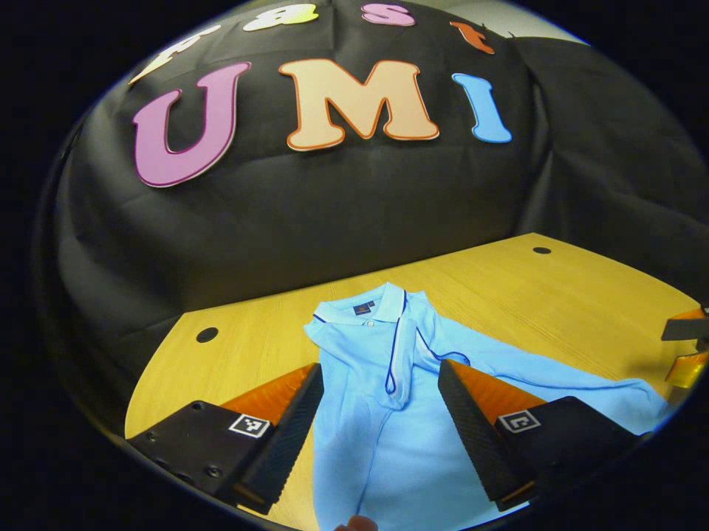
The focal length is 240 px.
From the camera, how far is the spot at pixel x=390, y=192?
around 0.489 meters
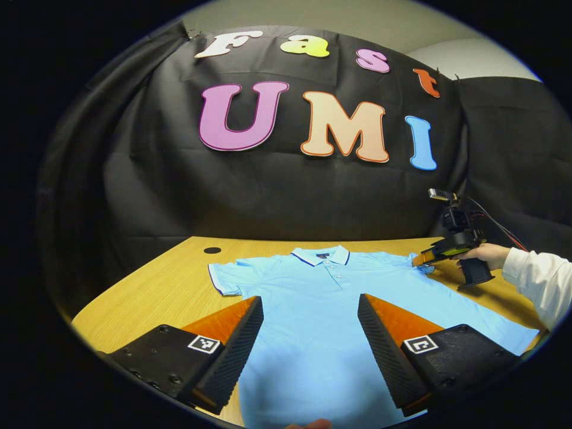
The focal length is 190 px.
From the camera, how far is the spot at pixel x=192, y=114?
around 0.551 meters
